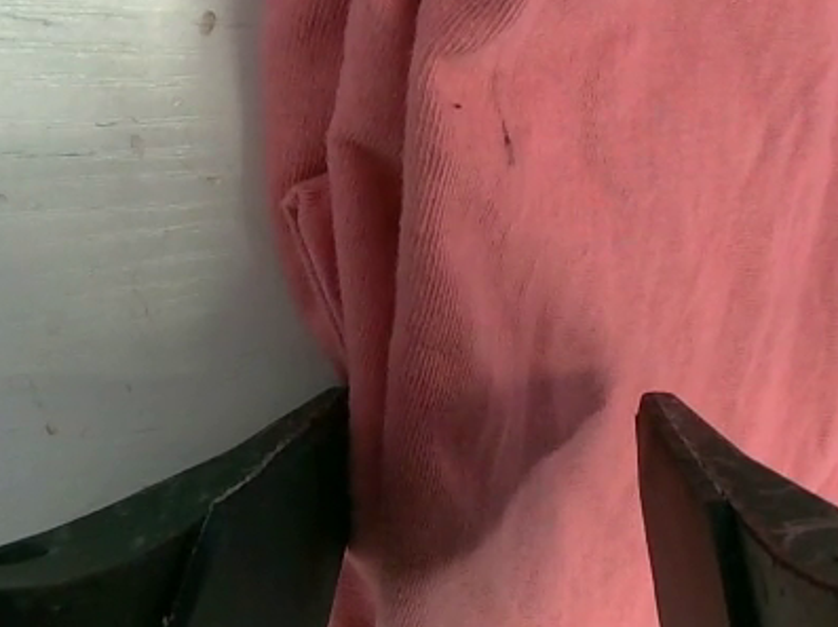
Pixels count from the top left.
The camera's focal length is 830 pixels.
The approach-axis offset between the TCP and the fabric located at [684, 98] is 4.2cm.
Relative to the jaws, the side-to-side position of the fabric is 3.4cm to the right.
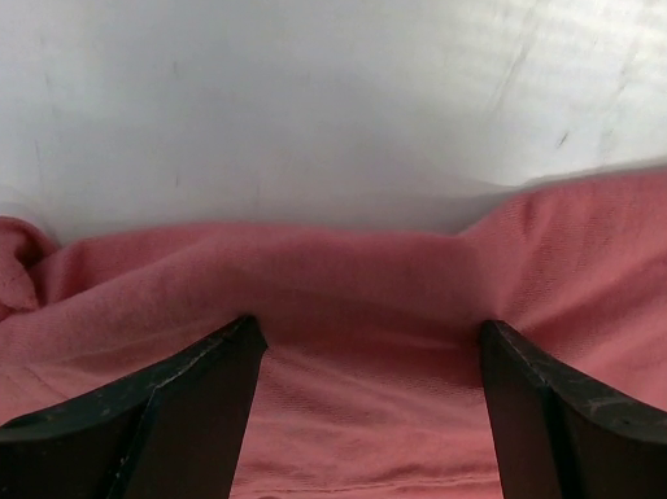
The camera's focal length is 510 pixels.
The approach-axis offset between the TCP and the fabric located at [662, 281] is 0.5cm.
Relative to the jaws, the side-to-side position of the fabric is 8.1cm to the right.
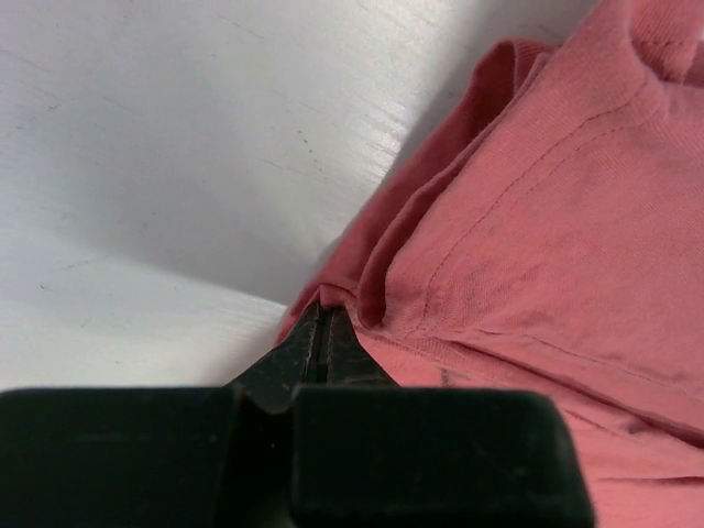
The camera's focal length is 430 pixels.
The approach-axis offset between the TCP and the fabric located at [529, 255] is 0.9cm.
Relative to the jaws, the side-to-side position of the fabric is 6.5cm to the right.
